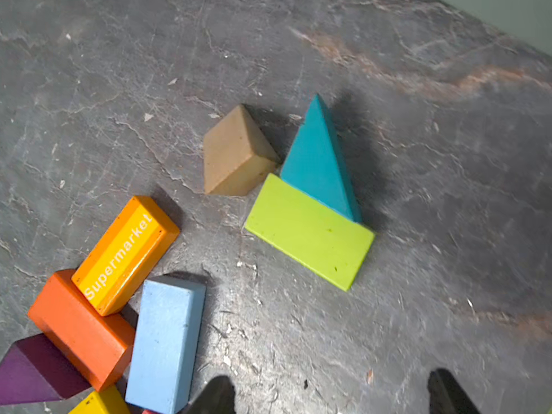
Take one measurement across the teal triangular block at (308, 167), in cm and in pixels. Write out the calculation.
Real size ≈ 3.0 cm
Opposite edges: (280, 176), (342, 157)
Size in the image = √((342 - 280)² + (176 - 157)²) = 65 px
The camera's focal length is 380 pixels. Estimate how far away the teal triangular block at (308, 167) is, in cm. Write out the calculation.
Depth = focal length × real size / size in the image = 380 × 3.0 / 65 = 17.5 cm
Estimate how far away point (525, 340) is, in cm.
17.6
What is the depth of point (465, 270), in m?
0.18
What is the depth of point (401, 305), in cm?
18.8
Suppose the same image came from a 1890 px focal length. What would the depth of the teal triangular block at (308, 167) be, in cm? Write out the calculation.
Depth = focal length × real size / size in the image = 1890 × 3.0 / 65 = 87.2 cm
